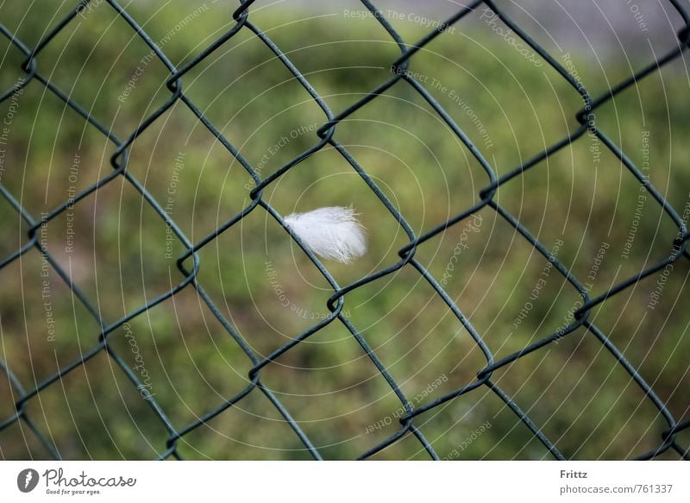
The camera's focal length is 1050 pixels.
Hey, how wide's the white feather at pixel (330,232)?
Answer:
2.4 centimetres
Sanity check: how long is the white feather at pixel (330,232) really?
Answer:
3.8 centimetres
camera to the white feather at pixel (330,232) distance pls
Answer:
47.0 centimetres
